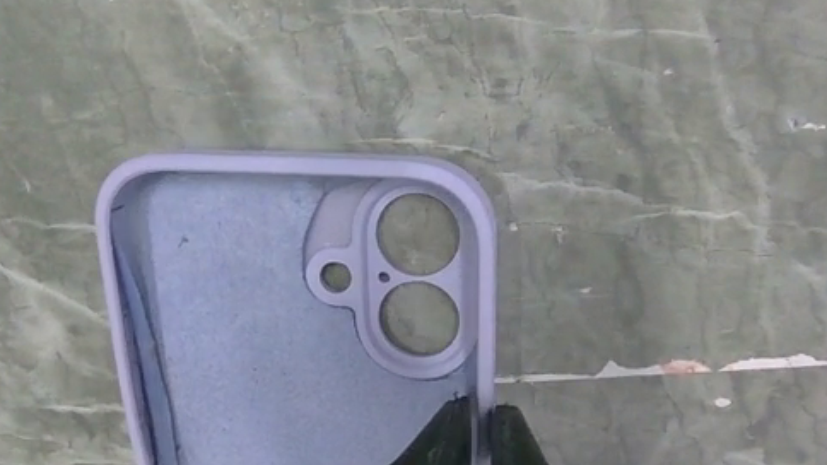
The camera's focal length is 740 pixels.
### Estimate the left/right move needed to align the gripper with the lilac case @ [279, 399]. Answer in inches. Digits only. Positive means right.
-1.7

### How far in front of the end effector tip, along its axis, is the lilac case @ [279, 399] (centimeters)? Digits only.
0.9

